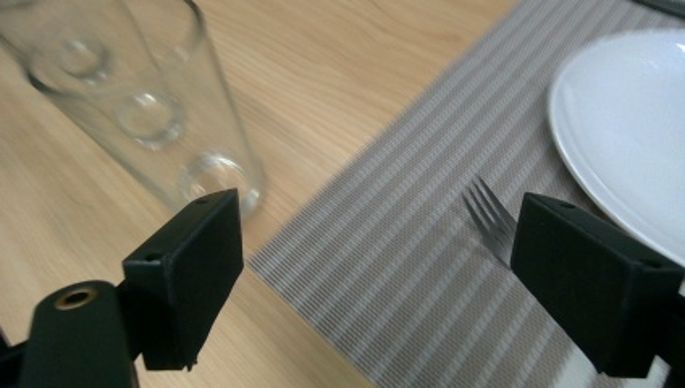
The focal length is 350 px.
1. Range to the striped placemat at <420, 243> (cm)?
Approximately 19.5 centimeters
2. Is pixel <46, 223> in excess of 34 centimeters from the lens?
No
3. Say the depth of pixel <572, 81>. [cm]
Approximately 23.6 centimeters
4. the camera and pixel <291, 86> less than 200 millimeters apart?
No
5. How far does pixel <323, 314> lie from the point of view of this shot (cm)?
Approximately 17.7 centimeters
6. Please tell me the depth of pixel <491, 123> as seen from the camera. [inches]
Approximately 9.4 inches
